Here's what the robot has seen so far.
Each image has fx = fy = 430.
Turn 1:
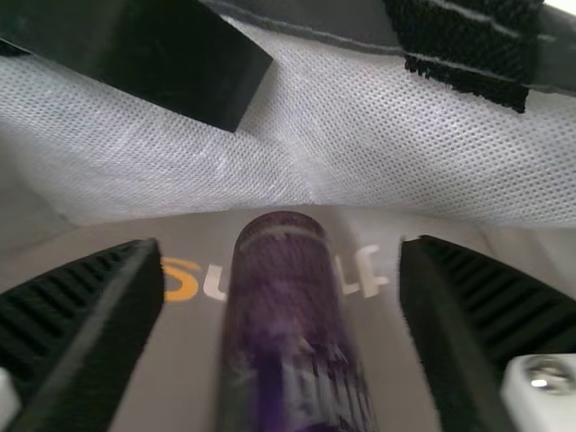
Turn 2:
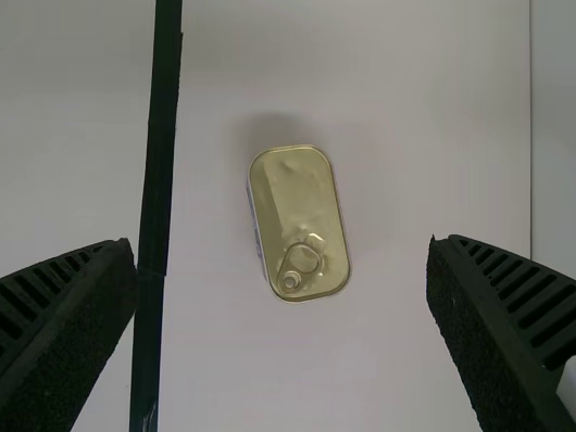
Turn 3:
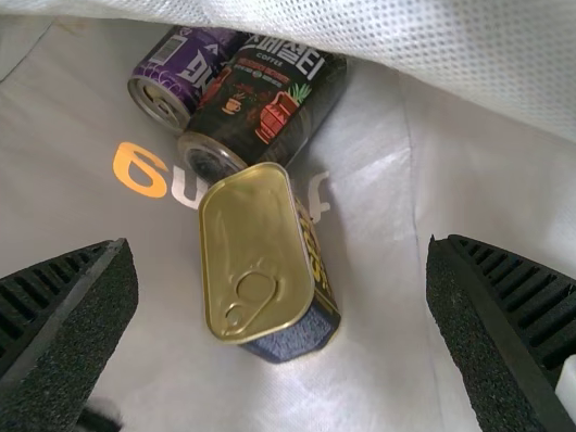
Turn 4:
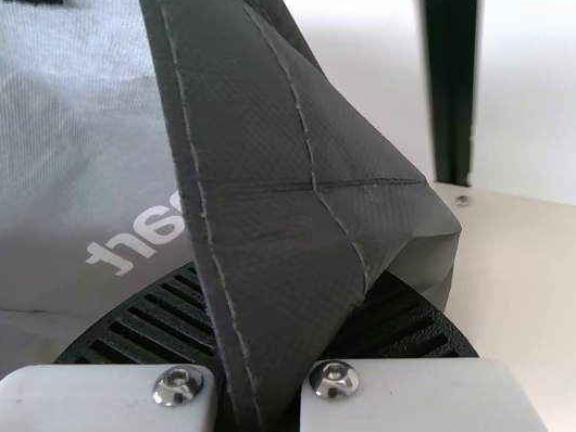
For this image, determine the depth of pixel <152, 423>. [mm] 61 mm
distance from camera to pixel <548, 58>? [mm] 293 mm
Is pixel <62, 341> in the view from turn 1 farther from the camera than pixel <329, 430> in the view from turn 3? no
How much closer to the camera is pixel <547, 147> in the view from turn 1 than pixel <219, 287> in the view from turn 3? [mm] 118 mm
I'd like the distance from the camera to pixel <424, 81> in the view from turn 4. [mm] 362 mm
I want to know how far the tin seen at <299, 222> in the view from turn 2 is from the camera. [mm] 275 mm
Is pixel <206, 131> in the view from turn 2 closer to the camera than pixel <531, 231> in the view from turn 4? yes
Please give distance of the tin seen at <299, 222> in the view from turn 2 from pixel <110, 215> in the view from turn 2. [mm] 132 mm
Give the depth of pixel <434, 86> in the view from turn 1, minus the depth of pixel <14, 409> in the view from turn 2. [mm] 32 mm
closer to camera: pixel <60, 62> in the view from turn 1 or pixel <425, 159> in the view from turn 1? pixel <60, 62> in the view from turn 1
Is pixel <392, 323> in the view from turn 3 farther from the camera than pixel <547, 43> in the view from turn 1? yes
